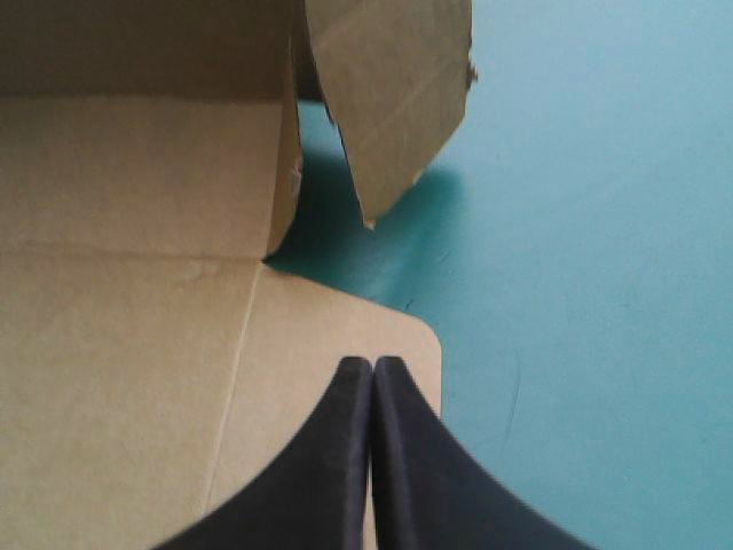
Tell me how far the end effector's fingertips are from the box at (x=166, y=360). 17.3 cm in a straight line.
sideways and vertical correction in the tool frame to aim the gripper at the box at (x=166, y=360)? Move 9.5 cm to the left and 7.0 cm down.
